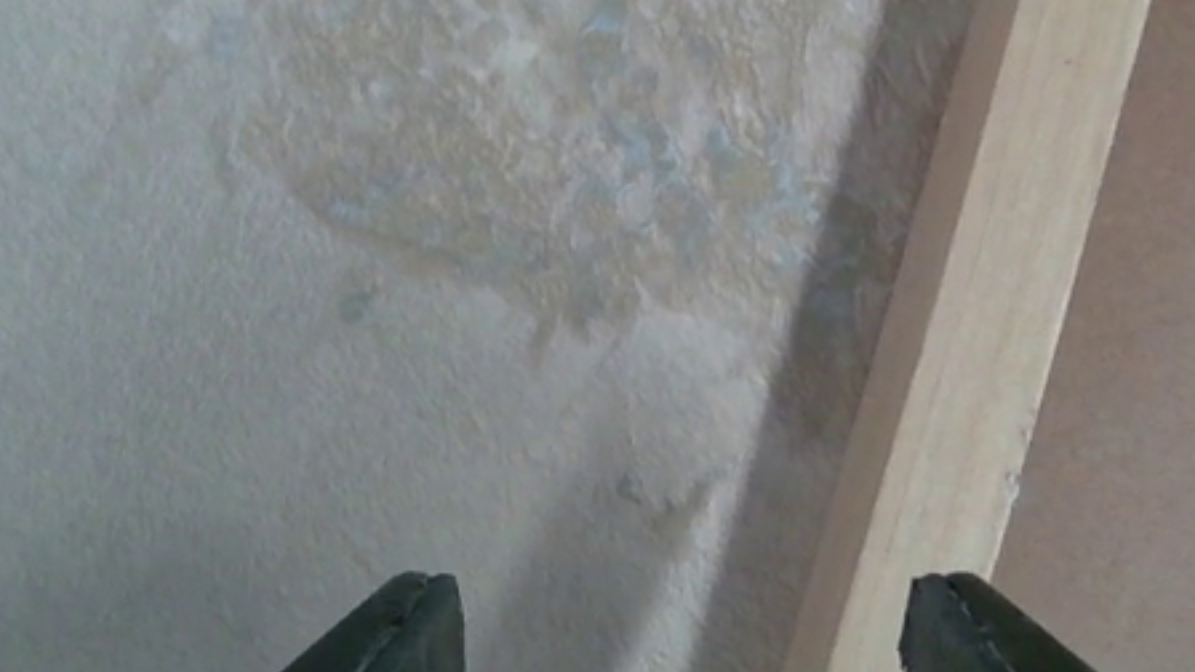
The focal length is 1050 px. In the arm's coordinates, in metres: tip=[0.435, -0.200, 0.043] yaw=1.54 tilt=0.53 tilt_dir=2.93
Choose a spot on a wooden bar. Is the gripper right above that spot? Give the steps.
Wooden bar: pixel (1017, 217)
Where the gripper would land: (663, 574)
Error right in the picture ≈ 0.039 m
Error up in the picture ≈ 0.041 m
Picture right, in the arm's axes = (cos(yaw), sin(yaw)) = (cos(1.54), sin(1.54)) = (0.031, 1.000)
Picture up, in the arm's axes = (-sin(yaw), cos(yaw)) = (-1.000, 0.031)
Move = error right × picture right + error up × picture up = 0.039 × (0.031, 1.000) + 0.041 × (-1.000, 0.031) = (-0.040, 0.040) m
New position = tip + move = (0.435, -0.200) + (-0.040, 0.040) = (0.395, -0.160) m
Distance to move = √((-0.040)² + 0.040²) = 0.057 m
Lined up (within 0.02 m)? 0.057 ≥ 0.02, so no
